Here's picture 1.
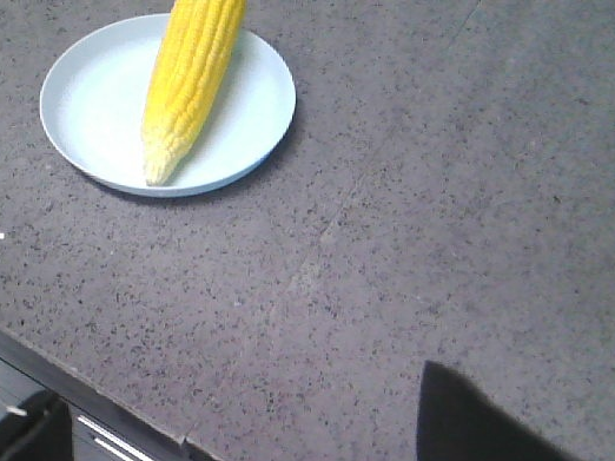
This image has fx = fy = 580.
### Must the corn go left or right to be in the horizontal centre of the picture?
Right.

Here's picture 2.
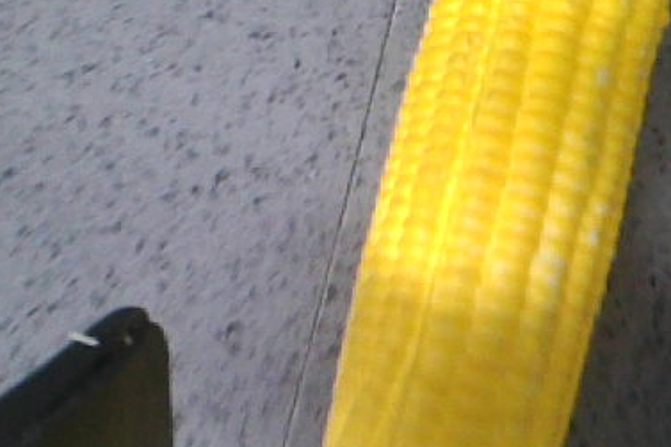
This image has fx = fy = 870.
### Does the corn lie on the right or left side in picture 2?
Right.

